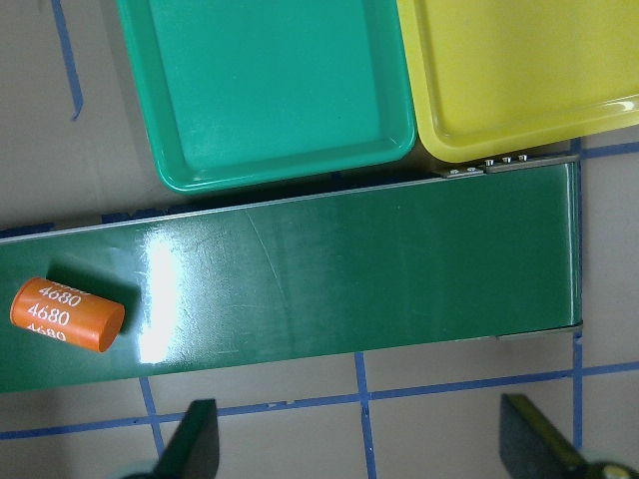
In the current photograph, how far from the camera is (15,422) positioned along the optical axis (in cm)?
54.6

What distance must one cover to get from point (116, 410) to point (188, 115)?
1.143ft

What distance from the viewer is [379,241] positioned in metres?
0.412

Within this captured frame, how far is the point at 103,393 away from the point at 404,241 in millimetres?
389

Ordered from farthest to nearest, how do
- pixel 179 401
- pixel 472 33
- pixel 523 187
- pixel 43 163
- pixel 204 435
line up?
pixel 179 401
pixel 43 163
pixel 472 33
pixel 523 187
pixel 204 435

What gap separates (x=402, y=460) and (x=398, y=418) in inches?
2.22

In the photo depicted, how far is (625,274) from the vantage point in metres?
0.487

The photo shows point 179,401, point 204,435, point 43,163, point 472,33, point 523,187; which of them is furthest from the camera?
point 179,401

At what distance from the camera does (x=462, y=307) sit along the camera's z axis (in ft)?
1.394

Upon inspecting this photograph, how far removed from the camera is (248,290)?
42.7 cm

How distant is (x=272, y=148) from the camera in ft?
1.514

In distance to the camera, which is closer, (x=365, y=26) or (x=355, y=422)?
(x=365, y=26)

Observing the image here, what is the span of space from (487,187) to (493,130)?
0.269 ft

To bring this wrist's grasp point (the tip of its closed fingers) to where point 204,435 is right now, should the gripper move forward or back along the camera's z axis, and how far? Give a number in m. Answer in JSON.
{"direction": "back", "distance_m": 0.030}

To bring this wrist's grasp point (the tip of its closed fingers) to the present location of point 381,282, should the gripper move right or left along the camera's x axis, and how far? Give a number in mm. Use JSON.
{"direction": "right", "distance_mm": 43}

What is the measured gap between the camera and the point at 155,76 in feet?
1.442

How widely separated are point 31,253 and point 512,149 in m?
0.455

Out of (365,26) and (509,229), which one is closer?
(509,229)

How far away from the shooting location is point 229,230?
1.358 ft

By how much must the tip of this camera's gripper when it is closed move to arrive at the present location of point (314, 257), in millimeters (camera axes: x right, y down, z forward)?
(-19, -41, 257)

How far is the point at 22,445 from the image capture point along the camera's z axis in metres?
0.553

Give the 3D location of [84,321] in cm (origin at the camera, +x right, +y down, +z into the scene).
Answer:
(-20.9, 7.3, 40.9)

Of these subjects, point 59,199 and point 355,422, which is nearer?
point 59,199

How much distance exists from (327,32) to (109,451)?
530 mm

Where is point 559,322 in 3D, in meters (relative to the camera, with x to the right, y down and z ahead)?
(0.219, 0.077, 0.426)

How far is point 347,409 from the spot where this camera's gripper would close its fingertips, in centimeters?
39.4

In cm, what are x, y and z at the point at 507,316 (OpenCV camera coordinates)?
(17.1, 7.1, 42.6)
